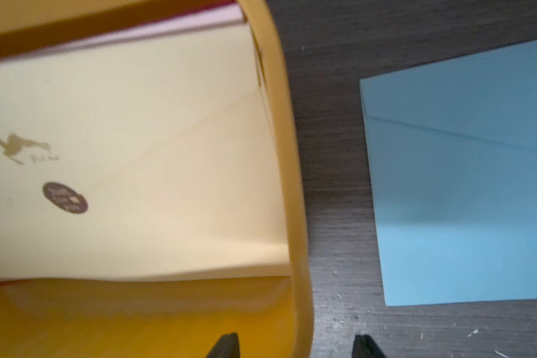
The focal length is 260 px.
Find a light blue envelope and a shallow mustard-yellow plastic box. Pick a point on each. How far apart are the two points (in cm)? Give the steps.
Light blue envelope: at (495, 225), depth ≈ 12.8 cm
Shallow mustard-yellow plastic box: at (59, 354), depth ≈ 13.5 cm
Difference in the image plane ≈ 22.7 cm
Depth difference = 13.5 - 12.8 = 0.7 cm
Straight-line distance = √(difference in the image plane² + depth difference²) = √(22.7² + 0.7²) = 22.7 cm
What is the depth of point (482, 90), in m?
0.119
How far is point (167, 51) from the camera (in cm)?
9.5
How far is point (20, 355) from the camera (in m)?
0.136
